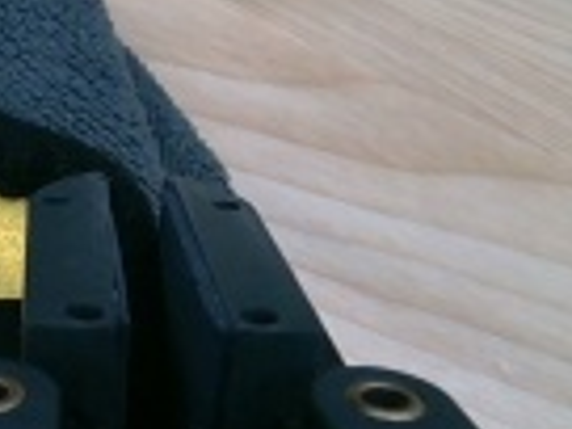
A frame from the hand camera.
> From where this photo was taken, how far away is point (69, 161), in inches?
4.3 in
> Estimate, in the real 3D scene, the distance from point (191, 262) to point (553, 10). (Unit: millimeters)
166 mm
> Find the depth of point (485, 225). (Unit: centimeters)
18.4 cm
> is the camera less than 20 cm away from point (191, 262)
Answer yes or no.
Yes
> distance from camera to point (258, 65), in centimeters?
19.6 cm
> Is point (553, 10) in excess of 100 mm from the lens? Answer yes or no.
Yes
